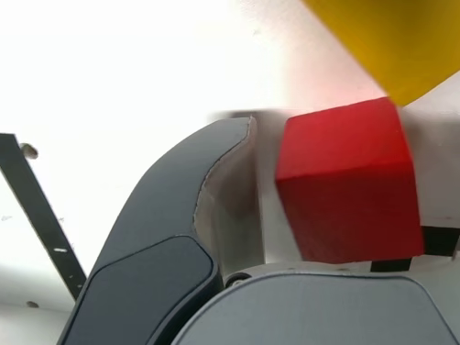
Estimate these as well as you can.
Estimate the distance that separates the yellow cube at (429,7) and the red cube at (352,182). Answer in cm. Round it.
5 cm
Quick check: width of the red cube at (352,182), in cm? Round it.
4 cm
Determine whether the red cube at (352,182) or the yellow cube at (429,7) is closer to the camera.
the yellow cube
